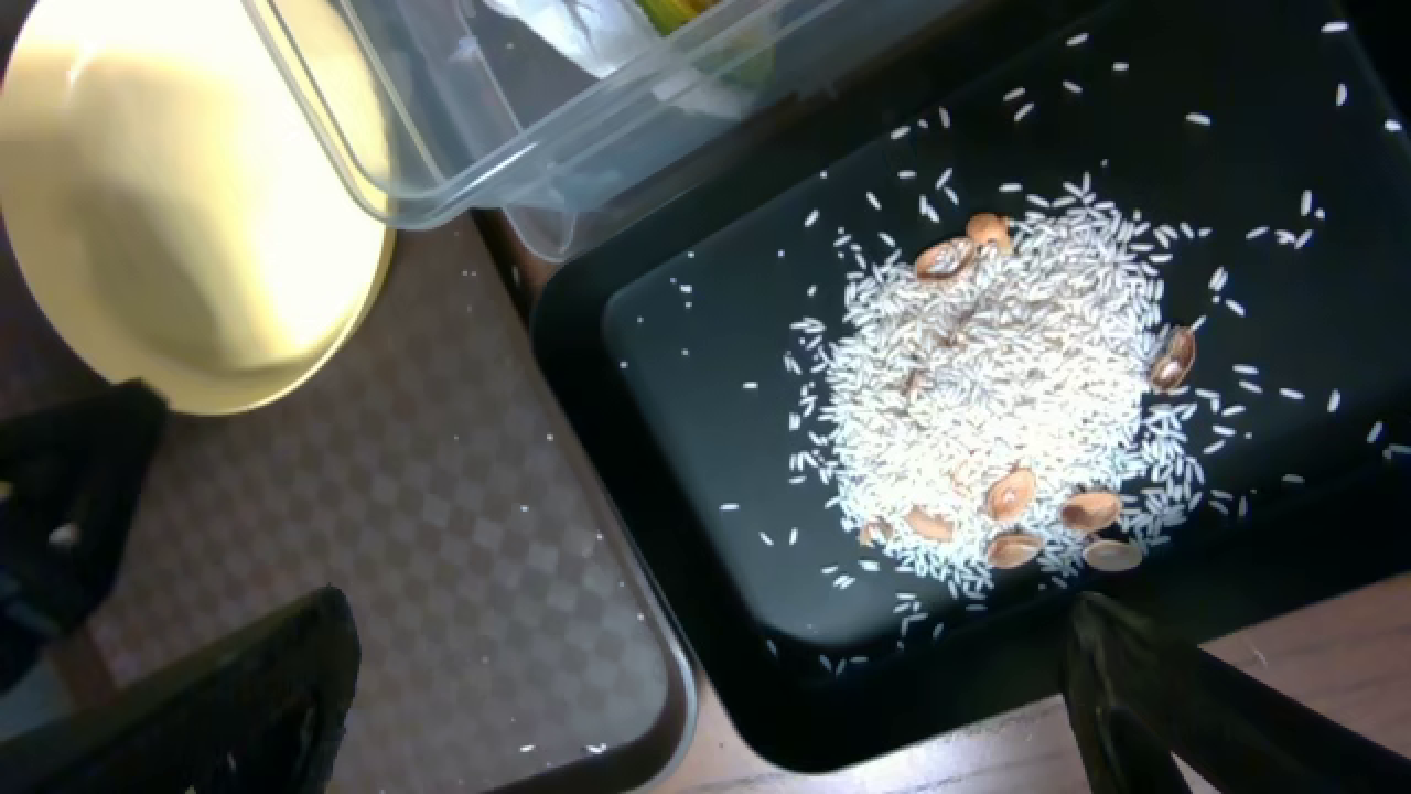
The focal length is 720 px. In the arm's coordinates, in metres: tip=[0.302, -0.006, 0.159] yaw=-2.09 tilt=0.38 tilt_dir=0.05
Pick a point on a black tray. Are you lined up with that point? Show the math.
Black tray: at (1237, 62)
Going straight down, the gripper lands at: (801, 440)
Offset right in the image ≈ 0.129 m
Offset up in the image ≈ 0.121 m
Image right, in the arm's axes = (cos(yaw), sin(yaw)) = (cos(-2.09), sin(-2.09)) = (-0.496, -0.868)
Image up, in the arm's axes = (-sin(yaw), cos(yaw)) = (0.868, -0.496)
Move = offset right × image right + offset up × image up = 0.129 × (-0.496, -0.868) + 0.121 × (0.868, -0.496) = (0.041, -0.172) m
Target = tip + move = (0.302, -0.006) + (0.041, -0.172) = (0.343, -0.178) m
Distance to move = √(0.041² + (-0.172)²) = 0.177 m
Lined up (within 0.02 m)? 0.177 ≥ 0.02, so no
